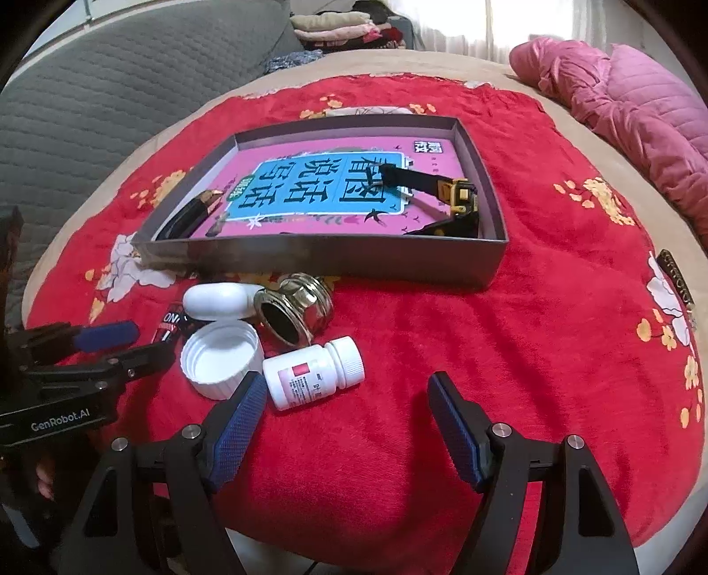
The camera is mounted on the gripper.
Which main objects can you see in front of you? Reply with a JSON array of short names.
["grey shallow box", "pink and blue printed sheet with Chinese text", "black strap with yellow buckle", "white bottle with a label", "round white ribbed cap", "smooth white rounded object", "shiny metal fitting", "pink quilt", "folded clothes"]
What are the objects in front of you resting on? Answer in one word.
Cloth
Depth check: is pixel (198, 220) in front of the grey shallow box @ (336, 259) from the camera's point of view?
no
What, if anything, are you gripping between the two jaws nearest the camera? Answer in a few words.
Nothing, the jaws are open
